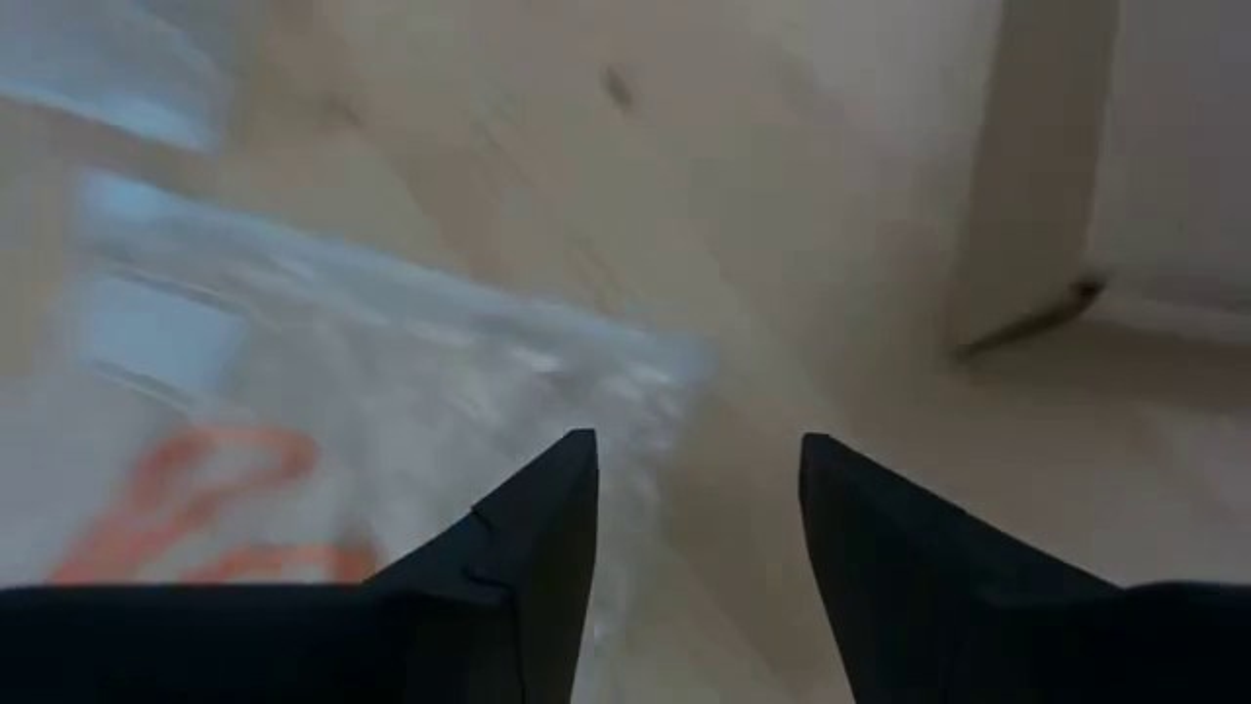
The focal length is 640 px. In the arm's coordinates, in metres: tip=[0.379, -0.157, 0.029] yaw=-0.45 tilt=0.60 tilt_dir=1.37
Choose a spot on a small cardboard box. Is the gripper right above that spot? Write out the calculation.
Small cardboard box: pixel (1095, 159)
Where the gripper would land: (702, 468)
Gap right in the image ≈ 0.056 m
Gap up in the image ≈ 0.038 m
Image right, in the arm's axes = (cos(yaw), sin(yaw)) = (cos(-0.45), sin(-0.45)) = (0.900, -0.435)
Image up, in the arm's axes = (-sin(yaw), cos(yaw)) = (0.435, 0.900)
Move = gap right × image right + gap up × image up = 0.056 × (0.900, -0.435) + 0.038 × (0.435, 0.900) = (0.067, 0.010) m
Target = tip + move = (0.379, -0.157) + (0.067, 0.010) = (0.446, -0.147) m
Distance to move = √(0.067² + 0.010²) = 0.068 m
Lined up (within 0.02 m)? 0.068 ≥ 0.02, so no
